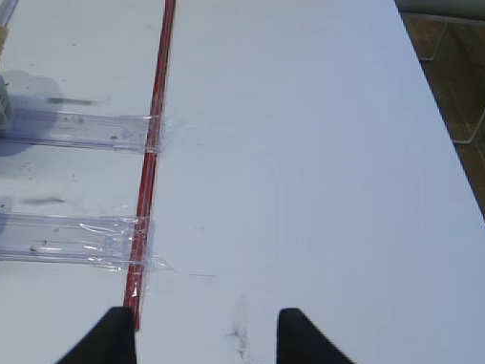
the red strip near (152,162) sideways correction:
4 centimeters left
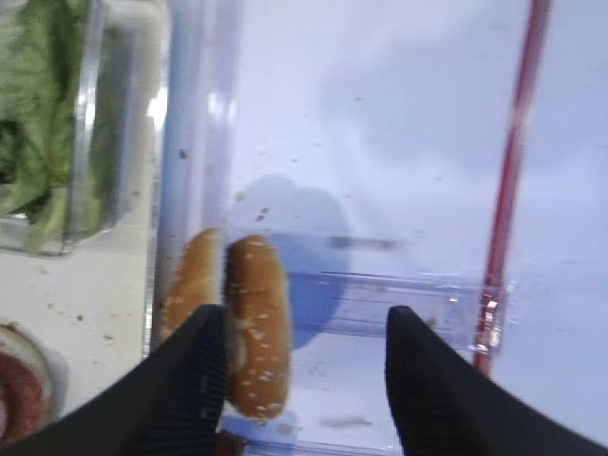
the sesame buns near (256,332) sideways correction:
2 centimeters left
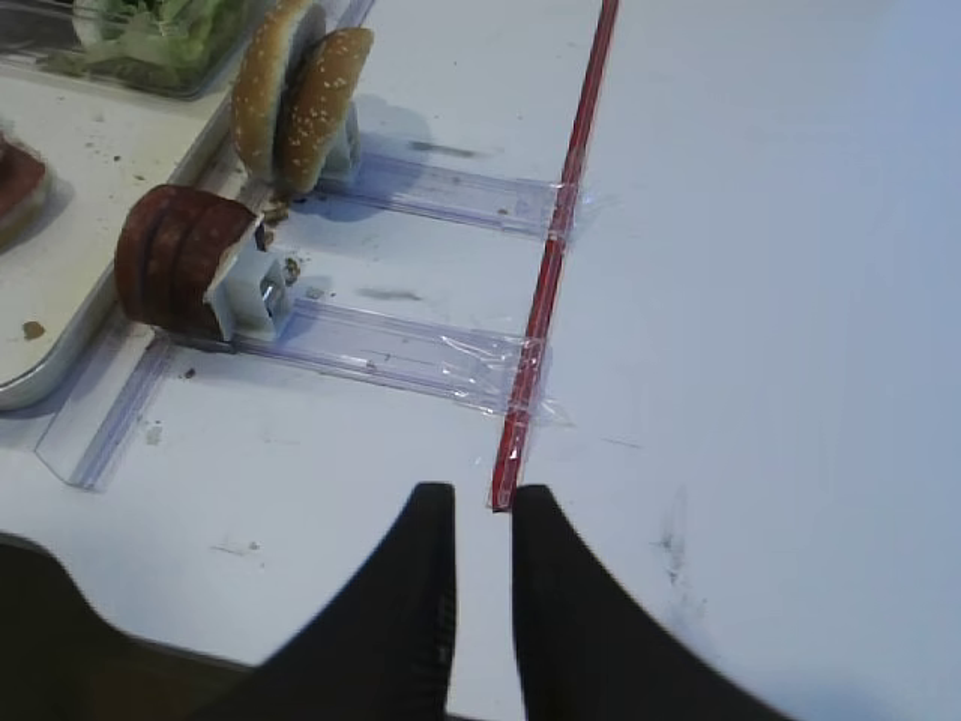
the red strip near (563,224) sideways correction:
4 centimeters right
